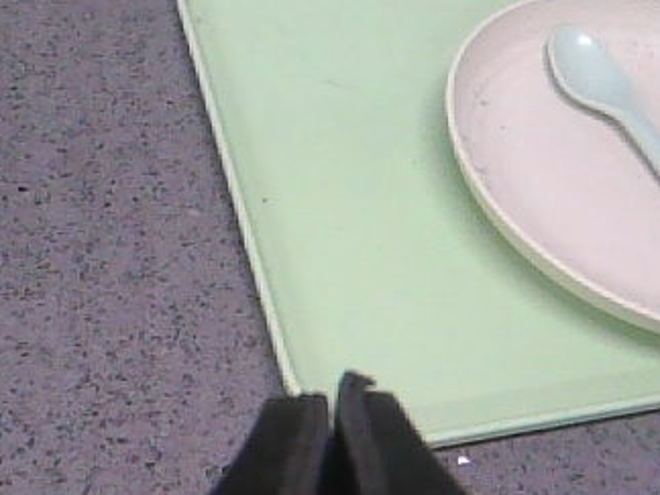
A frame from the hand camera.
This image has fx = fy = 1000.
Point x=361, y=416 or point x=174, y=251: which one is farther away from the camera?
Answer: Point x=174, y=251, it's more distant.
If I'm looking through this camera, how far away is point x=56, y=166 in centimetres? Roughly is fine.
Answer: The camera is 38 centimetres from point x=56, y=166.
camera to point x=392, y=184 distance pls
(Unit: centimetres) Roughly is fine.
Answer: Close to 40 centimetres.
dist point x=56, y=166 to point x=241, y=66 in centimetres? Roughly is fine.
Answer: I'd say 10 centimetres.
Determine whether point x=241, y=66 or point x=9, y=473 is closer to the camera.
Answer: Going with point x=9, y=473.
Point x=174, y=251 is how far from point x=9, y=473 in centimetres? Roughly is fine.
Answer: Around 10 centimetres.
How far apart, point to point, are point x=361, y=416 and point x=157, y=86 in centimetres? Roughly is fine.
Answer: Best guess: 33 centimetres.
